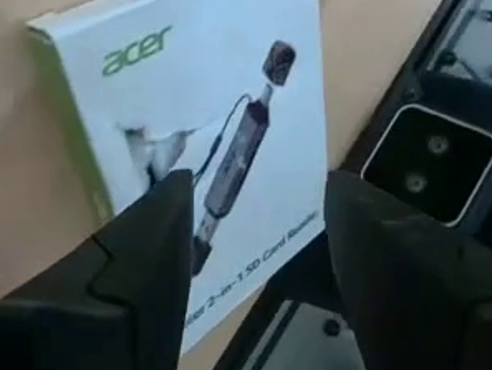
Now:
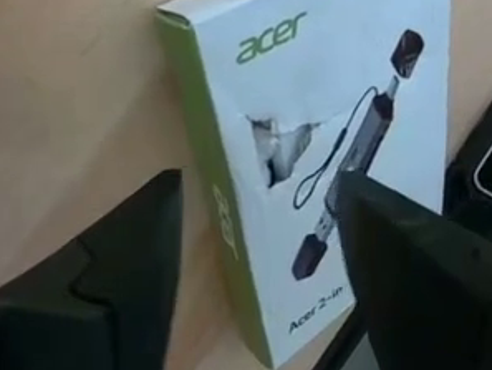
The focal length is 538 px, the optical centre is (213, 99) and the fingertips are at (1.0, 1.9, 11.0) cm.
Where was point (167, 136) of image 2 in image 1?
[43, 145]
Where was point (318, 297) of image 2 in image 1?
[208, 296]
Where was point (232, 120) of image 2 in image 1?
[102, 128]
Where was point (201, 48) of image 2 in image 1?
[64, 62]
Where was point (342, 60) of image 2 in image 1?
[210, 71]
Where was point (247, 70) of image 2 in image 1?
[114, 81]
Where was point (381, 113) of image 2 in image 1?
[257, 119]
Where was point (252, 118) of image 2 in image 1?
[124, 127]
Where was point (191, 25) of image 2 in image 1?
[52, 40]
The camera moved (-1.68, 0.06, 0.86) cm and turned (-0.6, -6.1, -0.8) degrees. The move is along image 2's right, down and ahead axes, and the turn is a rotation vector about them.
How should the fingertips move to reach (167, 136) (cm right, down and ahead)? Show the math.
Match in image 1: (43, 145)
Lens distortion: small
Without the rotation = (43, 145) rotated by (0.6, 6.1, 0.8) degrees = (104, 136)
Shift in x = 104 − 167 = -63 px
Pixels from centre = 104 − 213 = -109 px
Depth = (focal length × move right − pixels from centre × move ahead) / shift = (538 × (-1.68) − (-109) × 0.86) / (-63) = (-903.84 − (-93.74)) / (-63) = -810.1 / (-63) = 12.9 cm
Right of the camera = (x − centre x) × depth / focal length = (167 − 213) × 12.9 / 538 = -1.1 cm
Down from the camera = (y − centre y) × depth / focal length = (136 − 99) × 12.9 / 538 = 0.9 cm
From the fingertips = (right, down, depth) − fingertips = (-1.1, 0.9, 12.9) − (1.0, 1.9, 11.0) = (-2.1, -1.0, 1.9) cm
Between the fingers? no
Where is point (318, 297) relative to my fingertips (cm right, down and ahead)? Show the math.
Match in image 1: (208, 296)
Lens distortion: small
Without the rotation = (208, 296) rotated by (0.6, 6.1, 0.8) degrees = (263, 291)
Shift in x = 263 − 318 = -55 px
Pixels from centre = 263 − 213 = 50 px
Depth = (focal length × move right − pixels from centre × move ahead) / shift = (538 × (-1.68) − 50 × 0.86) / (-55) = (-903.84 − 43) / (-55) = -946.84 / (-55) = 17.2 cm
Right of the camera = (x − centre x) × depth / focal length = (318 − 213) × 17.2 / 538 = 3.4 cm
Down from the camera = (y − centre y) × depth / focal length = (297 − 99) × 17.2 / 538 = 6.3 cm
From the fingertips = (right, down, depth) − fingertips = (3.4, 6.3, 17.2) − (1.0, 1.9, 11.0) = (2.4, 4.4, 6.2) cm
Between the fingers? no
